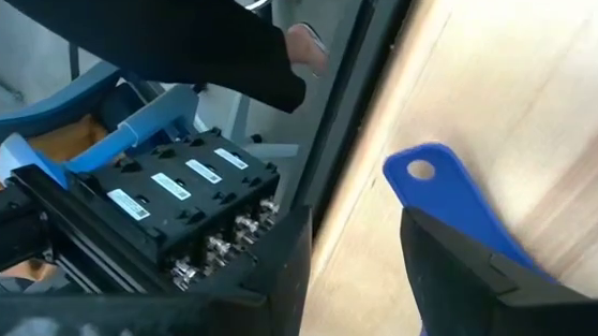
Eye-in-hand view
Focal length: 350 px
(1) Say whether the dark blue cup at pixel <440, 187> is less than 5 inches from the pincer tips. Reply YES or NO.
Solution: YES
